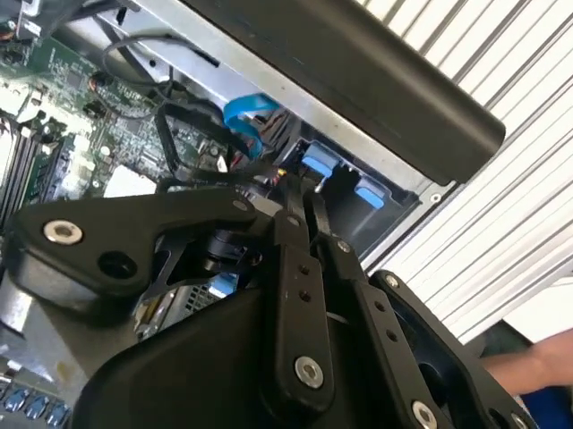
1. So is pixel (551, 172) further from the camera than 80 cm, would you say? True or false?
false
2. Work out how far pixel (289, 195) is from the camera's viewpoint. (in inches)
about 5.6 in
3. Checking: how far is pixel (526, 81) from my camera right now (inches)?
about 11.3 in
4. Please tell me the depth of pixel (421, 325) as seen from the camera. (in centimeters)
about 10.4 cm
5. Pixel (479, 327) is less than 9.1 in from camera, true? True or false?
false
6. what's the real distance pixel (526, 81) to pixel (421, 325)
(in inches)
about 11.1 in
